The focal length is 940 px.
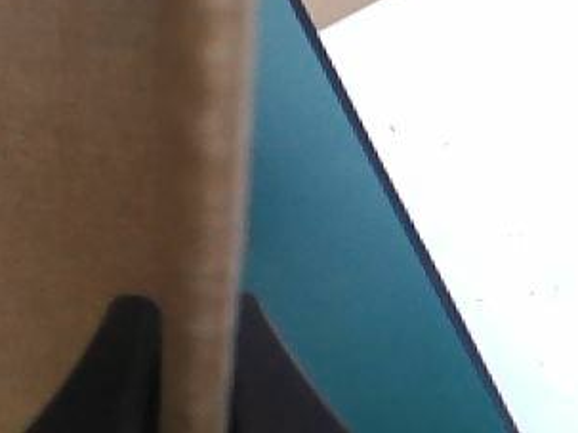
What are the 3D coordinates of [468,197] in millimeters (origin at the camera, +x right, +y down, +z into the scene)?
(54, -6, 297)

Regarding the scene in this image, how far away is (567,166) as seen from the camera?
30.2 centimetres

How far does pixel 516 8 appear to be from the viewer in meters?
0.290

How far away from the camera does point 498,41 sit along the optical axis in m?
0.291

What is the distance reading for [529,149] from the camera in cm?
29.9

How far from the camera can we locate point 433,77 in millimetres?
289

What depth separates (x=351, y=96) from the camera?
28.4cm

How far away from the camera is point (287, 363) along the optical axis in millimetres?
103

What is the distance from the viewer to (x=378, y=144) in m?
0.287

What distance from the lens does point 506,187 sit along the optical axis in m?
0.299
